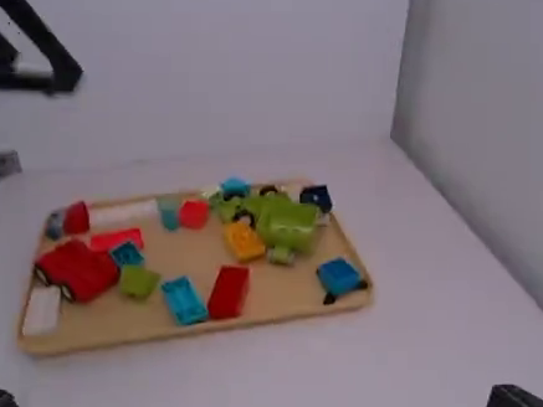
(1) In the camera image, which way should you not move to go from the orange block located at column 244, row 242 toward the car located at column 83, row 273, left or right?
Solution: Right
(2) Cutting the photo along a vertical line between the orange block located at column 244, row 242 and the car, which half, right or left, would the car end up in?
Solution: Left
